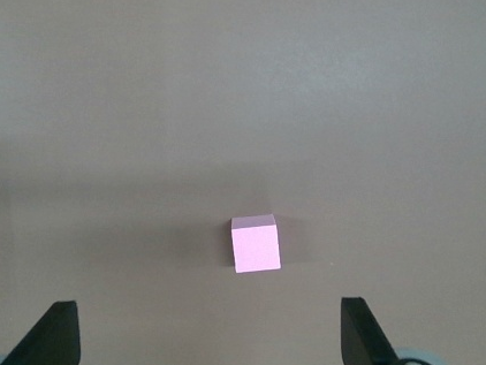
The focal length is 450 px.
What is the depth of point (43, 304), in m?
0.663
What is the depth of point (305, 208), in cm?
64.6
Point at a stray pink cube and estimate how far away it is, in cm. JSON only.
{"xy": [256, 244], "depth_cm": 59.3}
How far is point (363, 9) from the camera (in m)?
0.622
